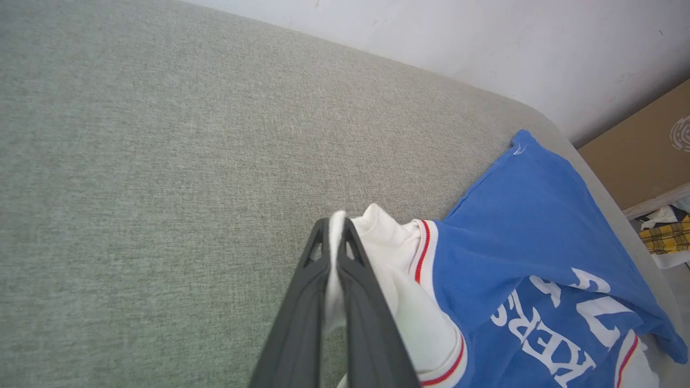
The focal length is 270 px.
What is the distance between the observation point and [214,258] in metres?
0.140

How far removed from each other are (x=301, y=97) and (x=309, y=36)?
127 millimetres

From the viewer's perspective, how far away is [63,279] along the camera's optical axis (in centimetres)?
11.2

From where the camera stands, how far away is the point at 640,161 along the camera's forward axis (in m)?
0.768

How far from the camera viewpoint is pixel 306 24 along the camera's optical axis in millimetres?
459

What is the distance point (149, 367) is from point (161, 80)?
0.182 meters

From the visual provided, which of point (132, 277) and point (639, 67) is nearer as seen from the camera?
point (132, 277)

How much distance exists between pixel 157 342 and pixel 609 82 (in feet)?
3.598

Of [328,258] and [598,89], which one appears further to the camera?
[598,89]

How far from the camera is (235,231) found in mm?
151

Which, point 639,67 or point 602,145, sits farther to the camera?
point 602,145

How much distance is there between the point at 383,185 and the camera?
8.42 inches

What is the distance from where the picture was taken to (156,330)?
0.384ft

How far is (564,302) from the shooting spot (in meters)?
0.229

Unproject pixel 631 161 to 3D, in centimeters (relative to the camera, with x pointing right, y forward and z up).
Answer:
(88.8, 78.7, 7.7)

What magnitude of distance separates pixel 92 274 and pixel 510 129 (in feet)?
1.432

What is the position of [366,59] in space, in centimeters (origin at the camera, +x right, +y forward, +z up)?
(2.9, 33.2, 15.8)
